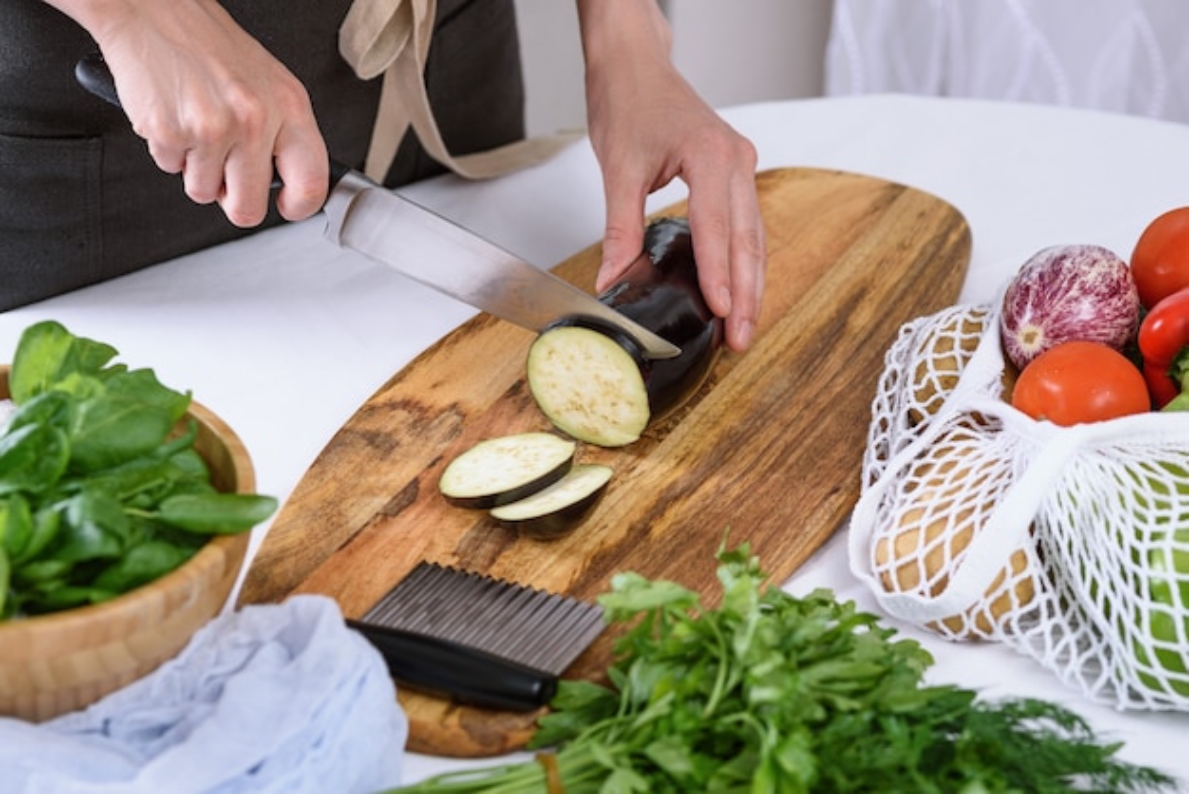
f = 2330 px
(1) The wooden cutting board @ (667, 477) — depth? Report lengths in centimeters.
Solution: Around 120.7 centimeters
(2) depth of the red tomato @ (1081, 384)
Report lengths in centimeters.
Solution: Around 110.7 centimeters
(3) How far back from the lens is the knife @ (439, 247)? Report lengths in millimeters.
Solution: Around 1221 millimeters
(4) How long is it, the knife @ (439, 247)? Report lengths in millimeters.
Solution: Around 348 millimeters
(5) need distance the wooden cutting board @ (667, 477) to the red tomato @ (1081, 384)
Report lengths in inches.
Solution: Around 8.8 inches
